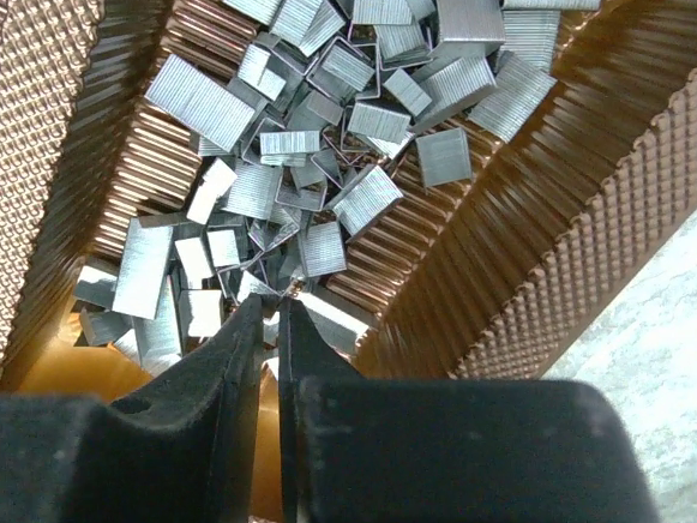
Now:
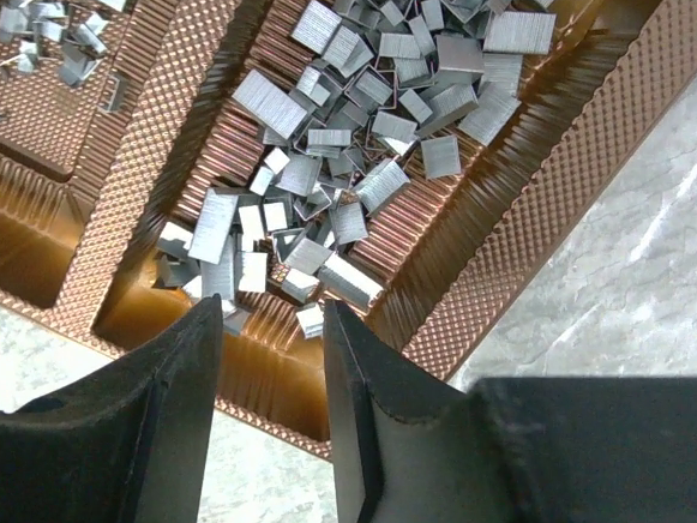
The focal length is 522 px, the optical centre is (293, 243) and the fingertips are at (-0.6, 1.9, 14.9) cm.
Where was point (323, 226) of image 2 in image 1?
[289, 255]
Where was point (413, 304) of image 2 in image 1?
[413, 345]
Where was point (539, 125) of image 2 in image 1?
[579, 114]
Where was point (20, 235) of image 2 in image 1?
out of view
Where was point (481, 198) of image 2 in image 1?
[498, 214]
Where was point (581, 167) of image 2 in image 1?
[653, 189]
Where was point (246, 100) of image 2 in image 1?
[168, 96]
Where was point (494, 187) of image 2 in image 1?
[516, 200]
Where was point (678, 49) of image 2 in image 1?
out of view
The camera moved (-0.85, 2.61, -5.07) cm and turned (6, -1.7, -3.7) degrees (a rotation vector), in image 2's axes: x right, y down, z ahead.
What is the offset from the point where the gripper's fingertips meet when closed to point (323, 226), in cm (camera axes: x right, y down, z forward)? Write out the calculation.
Match in image 1: (289, 255)
Lens distortion: small
Without the rotation = (289, 255) rotated by (-6, 1.7, 3.7) degrees = (302, 310)
Disparity in y = 310 − 226 = 84 px
Pixels from centre = 310 − 243 = 67 px
Depth = (focal length × move down − pixels from centre × move ahead) ÷ disparity = (522 × 2.61 − 67 × (-5.07)) ÷ 84 = (1362.42 − (-339.69)) ÷ 84 = 1702.11 ÷ 84 = 20.3 cm
Right of the camera = (x − centre x) × depth ÷ focal length = (323 − 293) × 20.3 ÷ 522 = 1.2 cm
Down from the camera = (y − centre y) × depth ÷ focal length = (226 − 243) × 20.3 ÷ 522 = -0.7 cm
From the fingertips = (right, down, depth) − fingertips = (1.2, -0.7, 20.3) − (-0.6, 1.9, 14.9) = (1.8, -2.6, 5.4) cm
Is that point where the fingertips would close? no
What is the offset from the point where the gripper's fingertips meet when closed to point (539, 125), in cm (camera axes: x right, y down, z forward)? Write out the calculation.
Match in image 1: (579, 114)
Lens distortion: small
Without the rotation = (579, 114) rotated by (-6, 1.7, 3.7) degrees = (600, 188)
Disparity in y = 188 − 125 = 63 px
Pixels from centre = 188 − 243 = -55 px
Depth = (focal length × move down − pixels from centre × move ahead) ÷ disparity = (522 × 2.61 − (-55) × (-5.07)) ÷ 63 = (1362.42 − 278.85) ÷ 63 = 1083.57 ÷ 63 = 17.2 cm
Right of the camera = (x − centre x) × depth ÷ focal length = (539 − 293) × 17.2 ÷ 522 = 8.1 cm
Down from the camera = (y − centre y) × depth ÷ focal length = (125 − 243) × 17.2 ÷ 522 = -3.9 cm
From the fingertips = (right, down, depth) − fingertips = (8.1, -3.9, 17.2) − (-0.6, 1.9, 14.9) = (8.7, -5.8, 2.3) cm
Is that point where the fingertips would close? no
